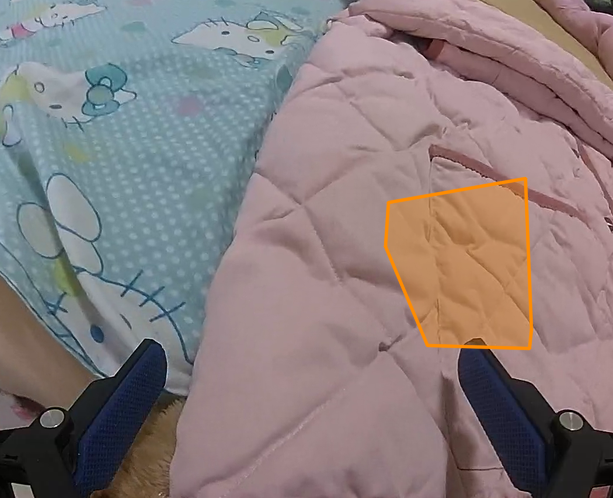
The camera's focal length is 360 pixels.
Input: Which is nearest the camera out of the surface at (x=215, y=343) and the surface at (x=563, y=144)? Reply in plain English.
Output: I'd say the surface at (x=215, y=343).
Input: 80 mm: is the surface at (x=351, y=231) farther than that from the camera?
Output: yep
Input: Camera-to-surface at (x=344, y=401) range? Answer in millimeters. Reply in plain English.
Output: 95 mm or so.
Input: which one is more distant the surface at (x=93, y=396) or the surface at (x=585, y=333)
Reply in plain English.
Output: Probably the surface at (x=585, y=333).
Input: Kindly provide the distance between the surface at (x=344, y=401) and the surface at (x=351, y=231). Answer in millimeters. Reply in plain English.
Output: It's about 63 mm.
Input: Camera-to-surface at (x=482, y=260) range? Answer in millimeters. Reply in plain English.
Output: Close to 155 mm.
